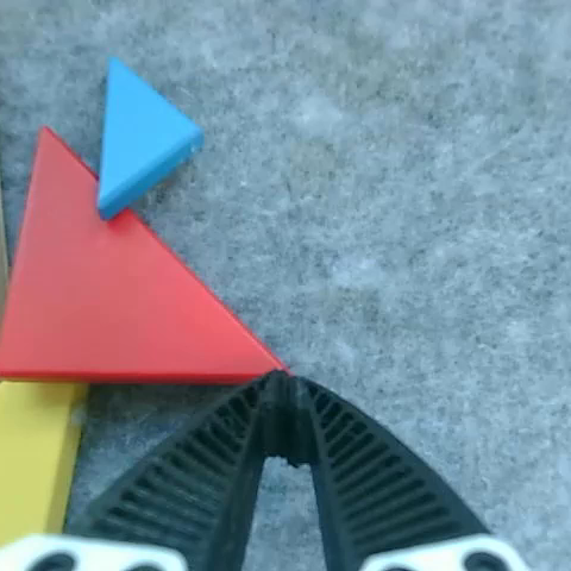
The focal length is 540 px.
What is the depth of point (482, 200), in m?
0.136
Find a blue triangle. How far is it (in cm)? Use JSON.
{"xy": [149, 137], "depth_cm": 13.5}
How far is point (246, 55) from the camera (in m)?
0.147
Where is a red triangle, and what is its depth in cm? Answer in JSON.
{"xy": [104, 306], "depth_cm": 12.6}
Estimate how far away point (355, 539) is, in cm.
8.1
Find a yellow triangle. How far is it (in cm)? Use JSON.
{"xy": [1, 458], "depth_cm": 12.7}
